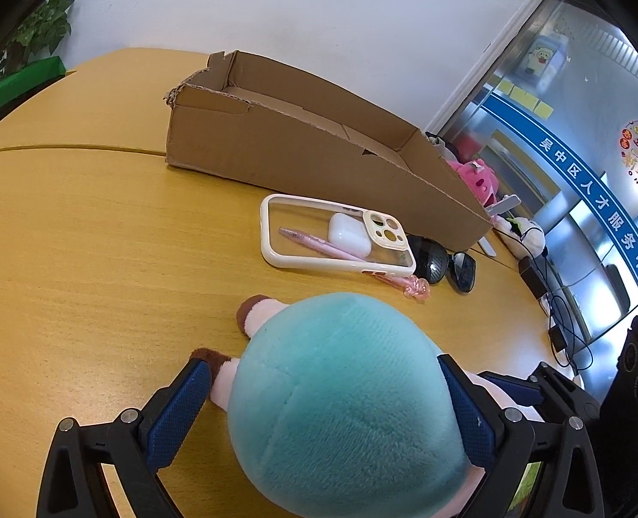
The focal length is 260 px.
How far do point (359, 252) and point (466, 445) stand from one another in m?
0.19

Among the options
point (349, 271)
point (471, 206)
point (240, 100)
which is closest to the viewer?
point (240, 100)

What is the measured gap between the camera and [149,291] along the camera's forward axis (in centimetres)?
14.4

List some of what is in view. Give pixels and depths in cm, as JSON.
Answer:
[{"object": "open cardboard box", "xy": [305, 146], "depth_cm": 21.9}, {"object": "white plush", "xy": [524, 236], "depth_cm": 59.0}, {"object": "white earbud case", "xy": [348, 236], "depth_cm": 23.6}, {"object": "plush toy", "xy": [344, 411], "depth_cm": 7.3}, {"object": "pink pen", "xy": [323, 249], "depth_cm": 23.0}, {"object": "pink plush", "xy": [472, 180], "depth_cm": 62.3}]

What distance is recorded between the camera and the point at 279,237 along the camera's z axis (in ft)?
0.74

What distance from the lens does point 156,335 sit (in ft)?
0.42

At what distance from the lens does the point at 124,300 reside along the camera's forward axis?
0.13 meters

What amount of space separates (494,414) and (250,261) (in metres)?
0.18

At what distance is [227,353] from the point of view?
14.4cm

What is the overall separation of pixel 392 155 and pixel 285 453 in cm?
59.3

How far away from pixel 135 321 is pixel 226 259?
83 mm

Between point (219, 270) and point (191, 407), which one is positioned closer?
point (191, 407)

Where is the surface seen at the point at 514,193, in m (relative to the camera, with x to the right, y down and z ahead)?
(0.760, -0.275, 0.800)

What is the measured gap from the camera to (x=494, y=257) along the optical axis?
0.52 m

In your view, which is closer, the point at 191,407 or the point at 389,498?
the point at 389,498

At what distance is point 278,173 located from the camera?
24.2cm

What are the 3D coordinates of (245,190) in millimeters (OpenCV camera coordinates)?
(-73, -69, 250)

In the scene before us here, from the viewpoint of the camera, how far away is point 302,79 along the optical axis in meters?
0.41
